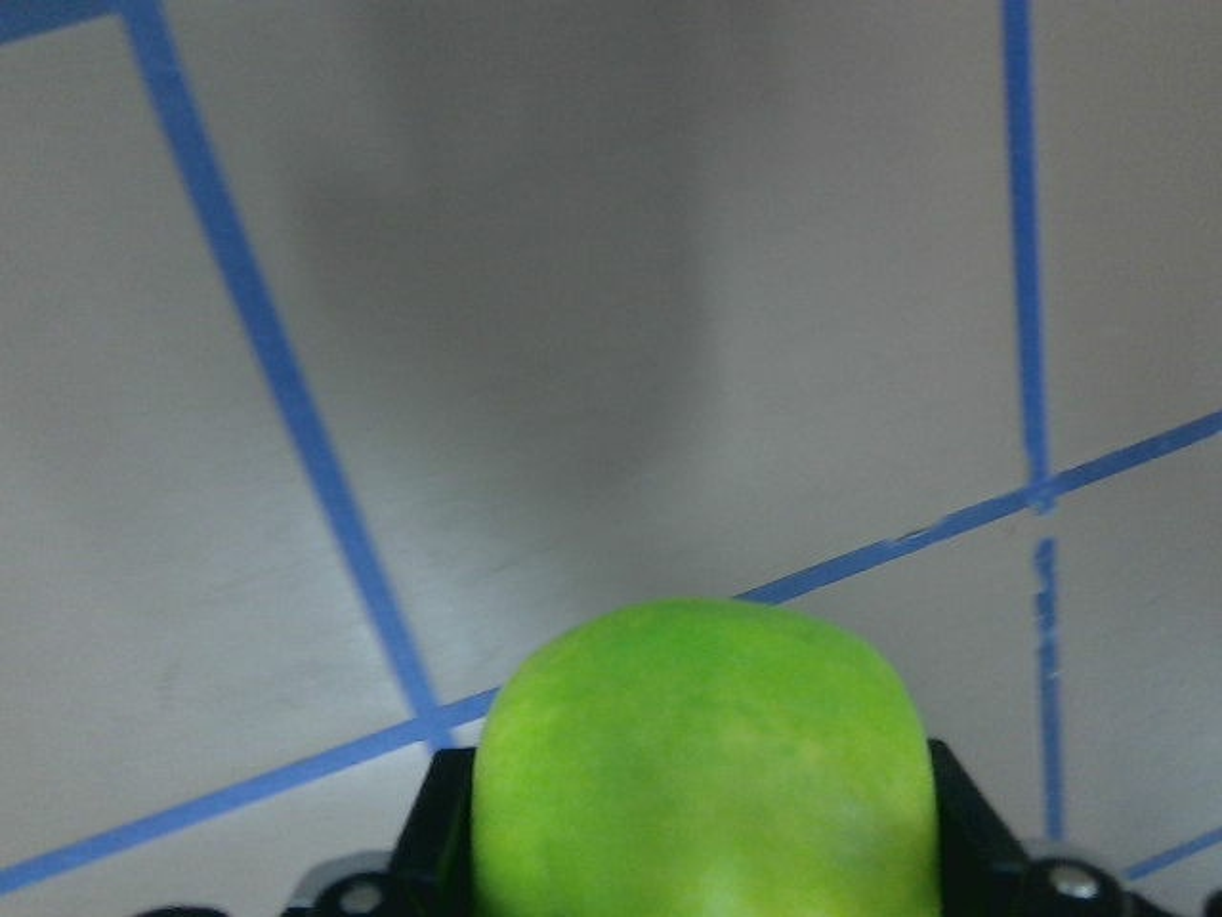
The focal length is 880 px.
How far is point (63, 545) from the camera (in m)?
0.273
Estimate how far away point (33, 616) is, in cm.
27.9
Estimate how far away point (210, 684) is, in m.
0.300
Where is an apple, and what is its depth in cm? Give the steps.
Position in the image: (694, 755)
Opposite edges: (476, 758), (928, 758)
Apparent span = 928 - 476 = 452 px
Real span ≈ 7.1 cm
Distance = focal length · real span / apparent span = 880 · 7.1 / 452 = 13.8 cm
